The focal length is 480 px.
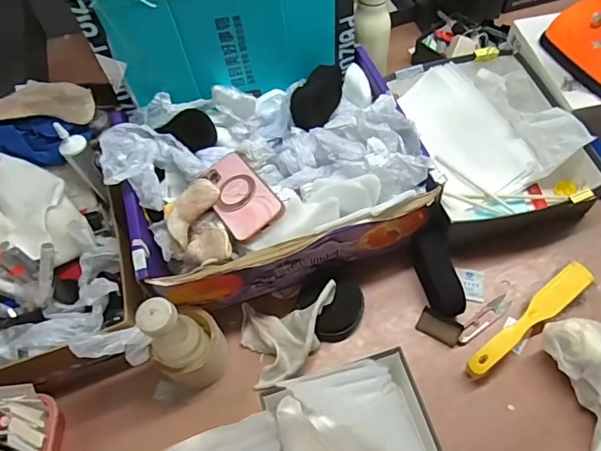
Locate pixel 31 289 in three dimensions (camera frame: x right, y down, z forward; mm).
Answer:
(-346, 83, 637)

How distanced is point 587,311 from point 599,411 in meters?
0.139

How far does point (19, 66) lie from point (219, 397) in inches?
29.37

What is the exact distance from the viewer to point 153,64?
683 millimetres

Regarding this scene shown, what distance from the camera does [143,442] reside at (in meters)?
0.626

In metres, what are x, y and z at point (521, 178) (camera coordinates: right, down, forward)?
(0.355, -0.076, 0.752)

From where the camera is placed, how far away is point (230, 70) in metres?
0.709

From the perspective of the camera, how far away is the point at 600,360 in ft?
1.805

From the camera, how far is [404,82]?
844 mm

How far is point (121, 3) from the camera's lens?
600 mm

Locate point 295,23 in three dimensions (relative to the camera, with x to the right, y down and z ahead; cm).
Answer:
(-0.6, -28.2, 67.0)

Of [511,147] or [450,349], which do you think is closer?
[450,349]

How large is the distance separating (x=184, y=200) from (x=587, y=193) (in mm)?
549

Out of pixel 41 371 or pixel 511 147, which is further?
pixel 511 147

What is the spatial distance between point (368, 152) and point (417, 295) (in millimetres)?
232

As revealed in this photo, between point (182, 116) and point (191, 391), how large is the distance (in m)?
0.387

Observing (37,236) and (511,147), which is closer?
(37,236)

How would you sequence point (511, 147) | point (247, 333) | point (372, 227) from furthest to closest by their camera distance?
point (511, 147)
point (247, 333)
point (372, 227)

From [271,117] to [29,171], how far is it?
0.360 m

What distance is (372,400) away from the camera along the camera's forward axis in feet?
1.821

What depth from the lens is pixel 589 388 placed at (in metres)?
0.566

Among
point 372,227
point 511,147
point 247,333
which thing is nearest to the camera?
point 372,227

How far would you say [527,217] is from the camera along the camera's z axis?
0.777 m
